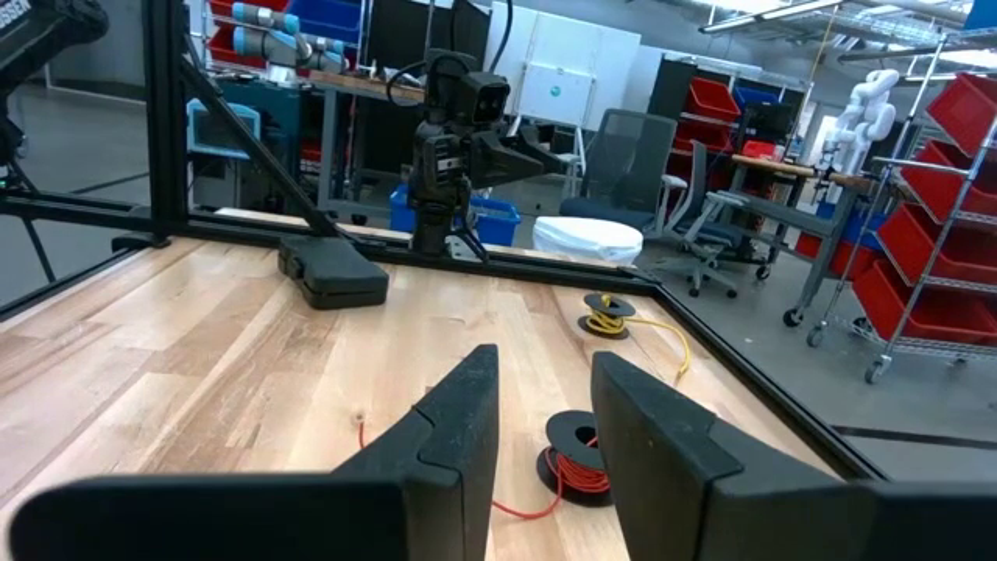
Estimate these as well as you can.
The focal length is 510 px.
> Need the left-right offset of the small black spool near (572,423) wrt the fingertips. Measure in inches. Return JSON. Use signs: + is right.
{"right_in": 1.7}
